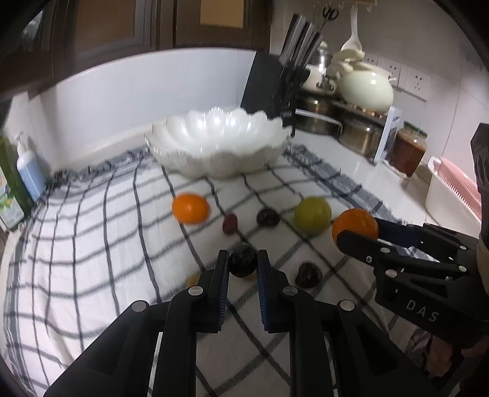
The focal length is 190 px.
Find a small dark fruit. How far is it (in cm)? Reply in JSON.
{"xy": [243, 265], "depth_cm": 11.8}
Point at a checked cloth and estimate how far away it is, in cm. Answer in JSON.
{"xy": [92, 260], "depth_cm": 18.0}
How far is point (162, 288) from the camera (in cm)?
16.8
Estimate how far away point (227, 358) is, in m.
0.122
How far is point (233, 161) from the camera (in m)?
0.255
